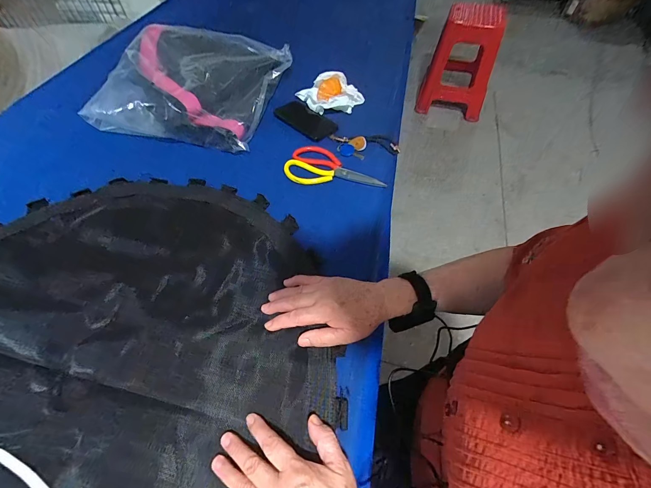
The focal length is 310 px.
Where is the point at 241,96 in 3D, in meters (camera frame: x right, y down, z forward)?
(-0.201, -0.351, 0.726)

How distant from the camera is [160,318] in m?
0.46

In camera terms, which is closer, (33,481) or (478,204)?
(33,481)

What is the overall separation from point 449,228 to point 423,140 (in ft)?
2.28

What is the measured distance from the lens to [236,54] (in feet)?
2.43

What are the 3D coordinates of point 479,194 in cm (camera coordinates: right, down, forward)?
(80.4, -25.7, 161.9)

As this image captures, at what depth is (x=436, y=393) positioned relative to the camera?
17.02 inches

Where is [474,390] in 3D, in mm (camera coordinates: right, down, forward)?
(128, 127, 266)

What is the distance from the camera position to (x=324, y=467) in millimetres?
328

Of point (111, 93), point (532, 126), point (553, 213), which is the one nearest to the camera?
point (111, 93)

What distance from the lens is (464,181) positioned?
1.68 m

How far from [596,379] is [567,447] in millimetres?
48

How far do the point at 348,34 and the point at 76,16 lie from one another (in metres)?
1.68

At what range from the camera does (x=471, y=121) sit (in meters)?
2.02

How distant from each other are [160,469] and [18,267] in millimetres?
441

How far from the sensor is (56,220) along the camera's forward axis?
1.874 ft

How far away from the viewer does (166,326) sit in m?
0.45

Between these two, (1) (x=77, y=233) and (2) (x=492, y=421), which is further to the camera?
(1) (x=77, y=233)

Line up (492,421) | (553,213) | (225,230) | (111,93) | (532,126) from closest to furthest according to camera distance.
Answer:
(492,421)
(225,230)
(111,93)
(553,213)
(532,126)

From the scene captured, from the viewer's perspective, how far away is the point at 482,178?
5.482ft

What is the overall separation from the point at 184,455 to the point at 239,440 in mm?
69

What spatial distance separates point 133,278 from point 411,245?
1166 millimetres

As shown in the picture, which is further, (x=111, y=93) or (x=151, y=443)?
(x=111, y=93)
